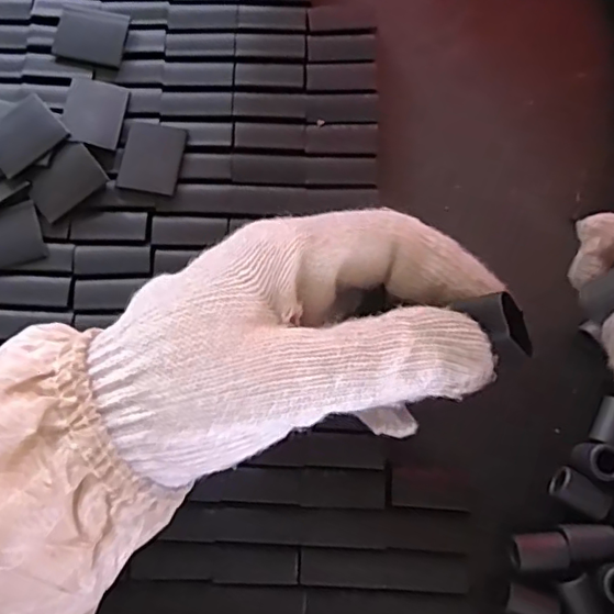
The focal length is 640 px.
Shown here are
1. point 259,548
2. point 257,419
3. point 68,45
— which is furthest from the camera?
point 68,45

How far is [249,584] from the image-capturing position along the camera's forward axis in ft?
0.822

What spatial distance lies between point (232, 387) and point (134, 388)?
0.089ft

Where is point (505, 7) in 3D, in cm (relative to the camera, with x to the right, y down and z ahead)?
(9.9, -15.0, 31.6)

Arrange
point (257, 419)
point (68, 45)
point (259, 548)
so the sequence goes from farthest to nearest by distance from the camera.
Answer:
point (68, 45), point (259, 548), point (257, 419)

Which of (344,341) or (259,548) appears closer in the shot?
(344,341)

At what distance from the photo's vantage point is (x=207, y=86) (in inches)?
11.24

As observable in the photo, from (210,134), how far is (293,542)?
176 mm

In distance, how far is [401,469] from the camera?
0.260 m

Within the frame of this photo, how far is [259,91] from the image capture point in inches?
11.25

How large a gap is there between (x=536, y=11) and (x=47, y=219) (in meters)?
0.255

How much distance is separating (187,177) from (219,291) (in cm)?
11.2

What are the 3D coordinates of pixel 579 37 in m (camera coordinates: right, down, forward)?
(0.132, -0.131, 0.311)

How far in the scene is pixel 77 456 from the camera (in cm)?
17.1

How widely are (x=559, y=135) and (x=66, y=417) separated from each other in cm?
25.1

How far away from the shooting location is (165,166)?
10.81 inches

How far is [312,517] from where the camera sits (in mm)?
255

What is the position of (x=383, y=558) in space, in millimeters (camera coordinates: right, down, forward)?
(30, 98, 254)

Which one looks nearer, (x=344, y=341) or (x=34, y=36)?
(x=344, y=341)

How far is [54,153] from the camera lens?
0.268 meters

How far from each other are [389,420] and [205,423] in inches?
2.43

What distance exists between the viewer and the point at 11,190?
267mm
